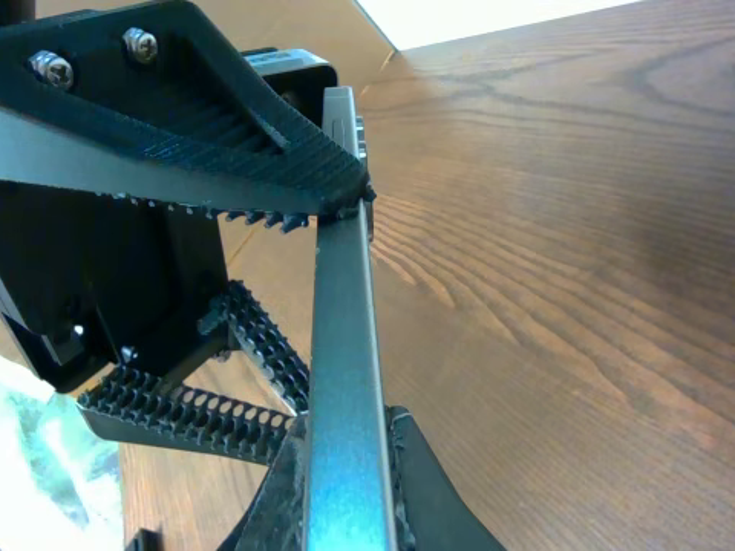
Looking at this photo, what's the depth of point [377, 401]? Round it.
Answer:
7 cm
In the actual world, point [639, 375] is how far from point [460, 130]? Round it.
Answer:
36 cm
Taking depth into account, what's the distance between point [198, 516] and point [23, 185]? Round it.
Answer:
49 cm
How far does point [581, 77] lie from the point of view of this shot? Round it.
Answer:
48 cm
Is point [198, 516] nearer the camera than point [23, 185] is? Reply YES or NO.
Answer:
NO
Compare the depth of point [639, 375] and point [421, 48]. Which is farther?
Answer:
Point [421, 48]
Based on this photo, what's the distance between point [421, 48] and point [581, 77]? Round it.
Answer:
38 cm
